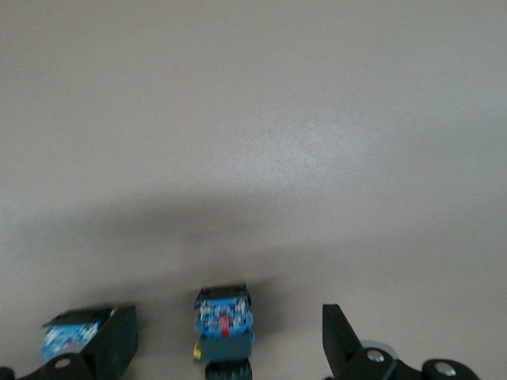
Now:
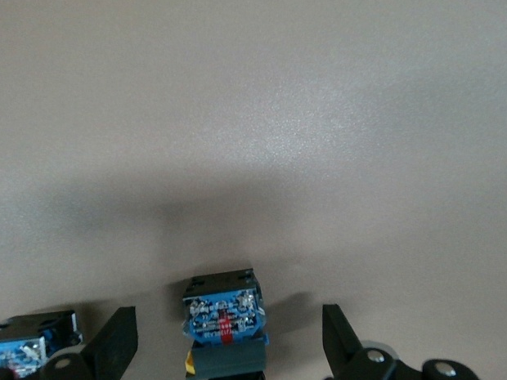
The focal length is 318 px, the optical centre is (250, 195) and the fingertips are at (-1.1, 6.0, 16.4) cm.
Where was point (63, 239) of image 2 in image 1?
[102, 251]
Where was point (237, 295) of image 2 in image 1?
[234, 301]
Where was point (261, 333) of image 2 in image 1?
[249, 331]
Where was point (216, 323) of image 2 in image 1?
[218, 321]
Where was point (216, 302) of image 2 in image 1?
[218, 306]
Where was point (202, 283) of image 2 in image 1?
[208, 293]
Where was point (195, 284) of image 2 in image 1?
[203, 294]
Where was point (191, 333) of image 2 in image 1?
[200, 328]
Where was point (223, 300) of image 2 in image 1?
[224, 304]
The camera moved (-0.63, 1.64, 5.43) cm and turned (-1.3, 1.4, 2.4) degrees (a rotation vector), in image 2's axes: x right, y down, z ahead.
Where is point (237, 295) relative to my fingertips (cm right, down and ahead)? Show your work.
Match in image 1: (234, 301)
Lens distortion: small
Without the rotation = (234, 301) rotated by (1.3, -1.4, -2.4) degrees = (231, 294)
Parallax in x = 231 − 237 = -6 px, too small to triangulate
Estimated depth ≈ 14.5 cm
Right of the camera = (x − centre x) × depth ÷ focal length = (237 − 250) × 14.5 ÷ 318 = -0.6 cm
Down from the camera = (y − centre y) × depth ÷ focal length = (295 − 195) × 14.5 ÷ 318 = 4.6 cm
From the fingertips = (right, down, depth) − fingertips = (-0.6, 4.6, 14.5) − (-1.1, 6.0, 16.4) = (0.5, -1.4, -1.9) cm
If I closed now, would that point be between the fingertips? maybe
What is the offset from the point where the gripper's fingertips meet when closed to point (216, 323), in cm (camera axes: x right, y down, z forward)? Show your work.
Match in image 1: (218, 321)
Lens distortion: small
Without the rotation = (218, 321) rotated by (1.3, -1.4, -2.4) degrees = (216, 314)
Parallax in y = 314 − 323 = -9 px, too small to triangulate
Estimated depth ≈ 14.5 cm
Right of the camera = (x − centre x) × depth ÷ focal length = (216 − 250) × 14.5 ÷ 318 = -1.6 cm
Down from the camera = (y − centre y) × depth ÷ focal length = (323 − 195) × 14.5 ÷ 318 = 5.8 cm
From the fingertips = (right, down, depth) − fingertips = (-1.6, 5.8, 14.5) − (-1.1, 6.0, 16.4) = (-0.5, -0.2, -1.9) cm
If I closed now, would that point be between the fingertips? yes
